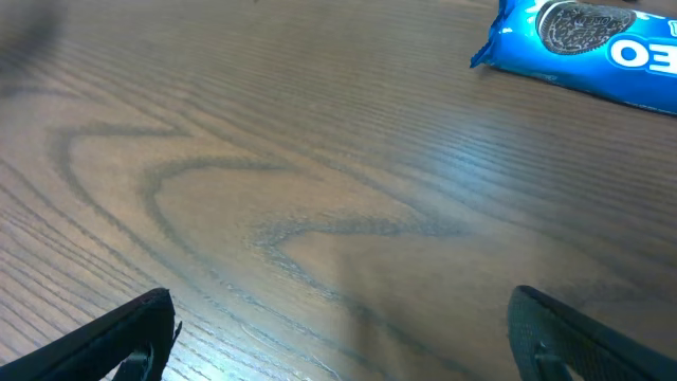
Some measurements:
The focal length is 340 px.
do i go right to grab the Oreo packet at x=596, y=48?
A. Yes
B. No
A
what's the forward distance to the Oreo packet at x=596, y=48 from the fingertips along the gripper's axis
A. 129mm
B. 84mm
A
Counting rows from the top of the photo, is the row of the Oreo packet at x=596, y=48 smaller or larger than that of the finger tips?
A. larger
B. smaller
B
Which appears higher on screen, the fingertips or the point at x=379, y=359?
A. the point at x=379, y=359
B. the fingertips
B
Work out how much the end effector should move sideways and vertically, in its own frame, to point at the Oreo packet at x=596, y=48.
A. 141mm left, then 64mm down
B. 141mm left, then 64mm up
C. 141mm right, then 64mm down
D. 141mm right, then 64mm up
D
